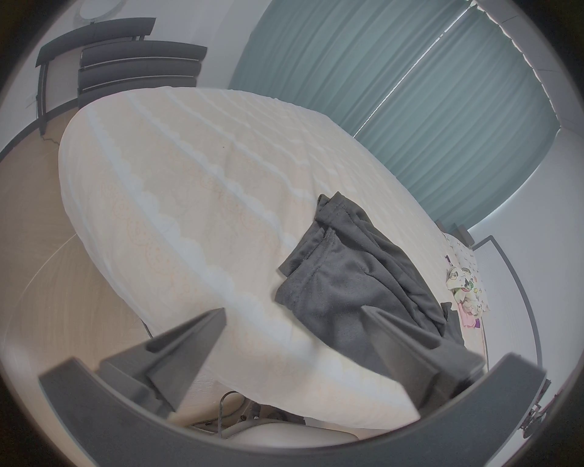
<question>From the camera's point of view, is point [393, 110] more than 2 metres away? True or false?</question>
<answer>False</answer>
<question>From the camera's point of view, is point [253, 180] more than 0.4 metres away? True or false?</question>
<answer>False</answer>
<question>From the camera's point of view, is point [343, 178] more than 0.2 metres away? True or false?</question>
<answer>True</answer>
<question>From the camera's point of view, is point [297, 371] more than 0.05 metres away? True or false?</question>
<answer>True</answer>
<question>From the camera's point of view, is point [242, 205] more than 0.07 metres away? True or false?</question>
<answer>True</answer>
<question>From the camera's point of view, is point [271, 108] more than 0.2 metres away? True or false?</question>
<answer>True</answer>
